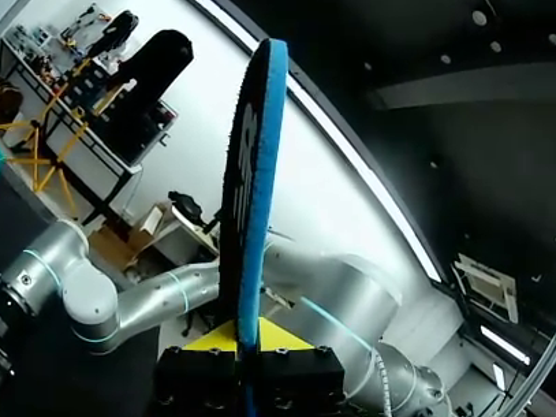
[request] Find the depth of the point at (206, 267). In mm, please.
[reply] About 625 mm from the camera.
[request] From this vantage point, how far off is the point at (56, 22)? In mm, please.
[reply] Its depth is about 2109 mm.
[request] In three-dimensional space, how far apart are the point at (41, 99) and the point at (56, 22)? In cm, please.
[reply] Around 99.7 cm.
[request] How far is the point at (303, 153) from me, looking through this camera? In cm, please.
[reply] Somewhere near 339.3 cm.
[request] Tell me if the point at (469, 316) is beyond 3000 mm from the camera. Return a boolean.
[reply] true
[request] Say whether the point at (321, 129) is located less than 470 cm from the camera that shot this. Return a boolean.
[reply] true
